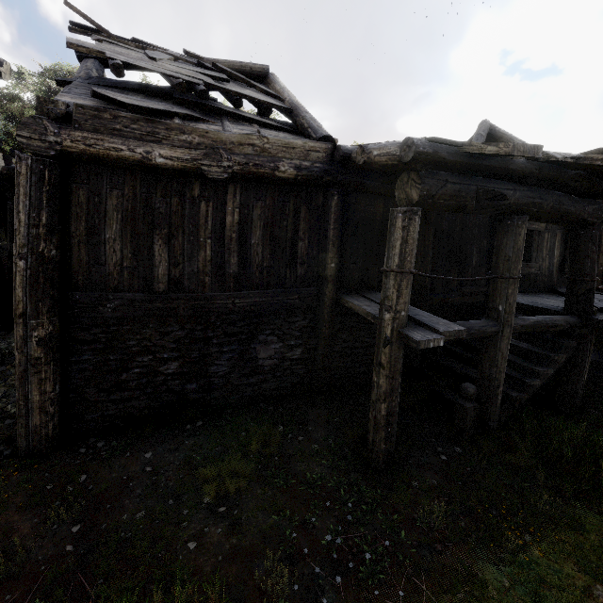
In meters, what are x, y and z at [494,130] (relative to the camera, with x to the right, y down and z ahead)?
(7.74, -6.87, 12.11)

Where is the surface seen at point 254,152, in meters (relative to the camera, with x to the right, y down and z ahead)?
(-0.86, -2.74, 5.53)

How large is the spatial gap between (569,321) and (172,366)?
7727mm

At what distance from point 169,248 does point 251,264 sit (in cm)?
147

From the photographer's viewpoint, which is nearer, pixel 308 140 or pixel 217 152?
pixel 217 152

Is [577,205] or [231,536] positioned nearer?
[231,536]

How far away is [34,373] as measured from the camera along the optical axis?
4.62m

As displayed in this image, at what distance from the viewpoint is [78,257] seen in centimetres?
486

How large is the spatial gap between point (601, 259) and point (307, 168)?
10.3m

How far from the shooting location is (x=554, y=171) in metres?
4.86

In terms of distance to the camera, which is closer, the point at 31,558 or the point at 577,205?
the point at 31,558

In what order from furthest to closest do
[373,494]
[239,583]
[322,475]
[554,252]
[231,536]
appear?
[554,252], [322,475], [373,494], [231,536], [239,583]

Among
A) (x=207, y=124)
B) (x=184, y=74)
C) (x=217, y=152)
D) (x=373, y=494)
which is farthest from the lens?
(x=184, y=74)

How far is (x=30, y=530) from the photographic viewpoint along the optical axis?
3771 millimetres

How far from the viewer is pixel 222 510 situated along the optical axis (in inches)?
160

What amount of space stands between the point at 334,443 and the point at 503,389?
3.45 meters

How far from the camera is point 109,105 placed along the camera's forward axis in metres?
5.23

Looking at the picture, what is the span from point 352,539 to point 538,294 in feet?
27.6

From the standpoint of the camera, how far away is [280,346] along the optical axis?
6.30m

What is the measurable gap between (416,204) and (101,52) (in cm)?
619

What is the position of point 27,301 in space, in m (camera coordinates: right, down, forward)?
(-4.04, 0.01, 4.45)

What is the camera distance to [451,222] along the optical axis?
738 cm

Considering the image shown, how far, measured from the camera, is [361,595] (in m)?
3.18
